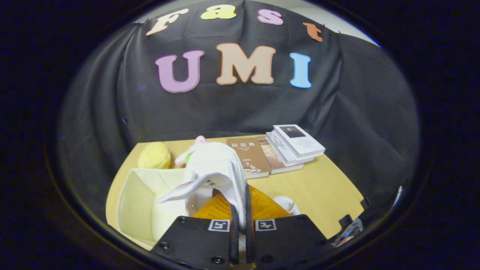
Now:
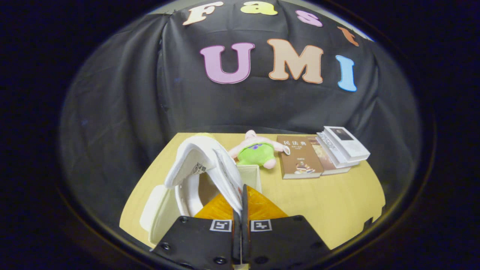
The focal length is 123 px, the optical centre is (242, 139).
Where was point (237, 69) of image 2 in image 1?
[187, 77]
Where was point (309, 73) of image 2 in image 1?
[259, 74]
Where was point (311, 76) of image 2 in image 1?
[260, 77]
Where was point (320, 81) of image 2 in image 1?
[270, 81]
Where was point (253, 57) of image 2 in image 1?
[203, 64]
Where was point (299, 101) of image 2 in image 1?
[249, 103]
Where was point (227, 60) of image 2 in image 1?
[178, 69]
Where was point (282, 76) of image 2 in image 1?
[230, 80]
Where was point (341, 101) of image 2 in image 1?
[294, 99]
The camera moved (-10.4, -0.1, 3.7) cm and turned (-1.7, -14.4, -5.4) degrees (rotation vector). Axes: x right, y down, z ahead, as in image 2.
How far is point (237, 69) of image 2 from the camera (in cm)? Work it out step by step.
In image 1: (187, 77)
Lens distortion: too large to triangulate
Depth ≈ 61.8 cm
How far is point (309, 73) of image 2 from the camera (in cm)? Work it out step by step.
In image 1: (259, 74)
Lens distortion: too large to triangulate
Depth ≈ 57.2 cm
